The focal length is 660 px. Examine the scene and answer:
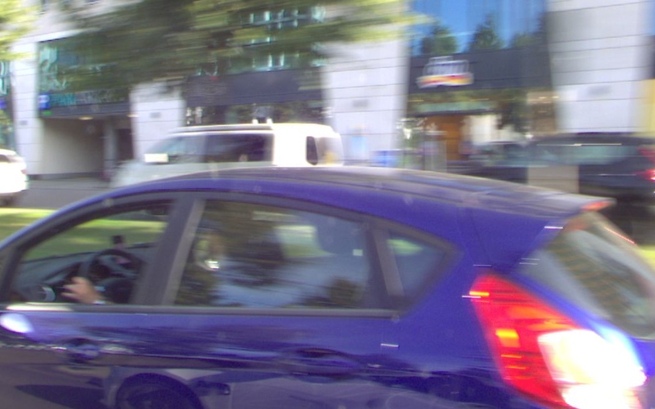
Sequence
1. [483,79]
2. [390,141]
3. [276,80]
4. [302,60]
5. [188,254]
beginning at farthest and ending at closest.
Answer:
[276,80] → [390,141] → [483,79] → [302,60] → [188,254]

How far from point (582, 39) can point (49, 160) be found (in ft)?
90.4

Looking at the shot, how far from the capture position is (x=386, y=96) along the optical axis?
76.3 feet

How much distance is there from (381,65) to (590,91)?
278 inches

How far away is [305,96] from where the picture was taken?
25180 mm

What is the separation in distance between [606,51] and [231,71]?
13.2 metres

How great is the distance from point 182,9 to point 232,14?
88 cm

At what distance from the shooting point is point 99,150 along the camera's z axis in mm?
38004

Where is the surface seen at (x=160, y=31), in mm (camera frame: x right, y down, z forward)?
(-2394, -2376, 9213)

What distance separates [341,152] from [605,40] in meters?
9.57

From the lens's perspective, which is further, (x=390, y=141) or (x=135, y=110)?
(x=135, y=110)

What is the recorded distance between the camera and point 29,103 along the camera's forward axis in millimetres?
33720

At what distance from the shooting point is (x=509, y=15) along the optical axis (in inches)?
830

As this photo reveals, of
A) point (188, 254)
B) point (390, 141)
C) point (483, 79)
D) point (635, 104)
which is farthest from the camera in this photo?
point (390, 141)

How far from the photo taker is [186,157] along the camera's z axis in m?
13.2

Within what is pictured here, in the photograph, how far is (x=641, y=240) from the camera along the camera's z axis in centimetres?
900

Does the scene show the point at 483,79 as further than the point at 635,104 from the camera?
Yes

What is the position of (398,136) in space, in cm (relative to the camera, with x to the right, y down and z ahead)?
(251, -231, 2333)

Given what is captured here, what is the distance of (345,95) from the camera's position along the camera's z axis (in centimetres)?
2410

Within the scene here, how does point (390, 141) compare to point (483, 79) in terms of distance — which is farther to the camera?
point (390, 141)

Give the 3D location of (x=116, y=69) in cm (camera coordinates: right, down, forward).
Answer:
(-377, -232, 1151)

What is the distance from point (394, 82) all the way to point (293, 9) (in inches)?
555

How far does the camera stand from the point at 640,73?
752 inches
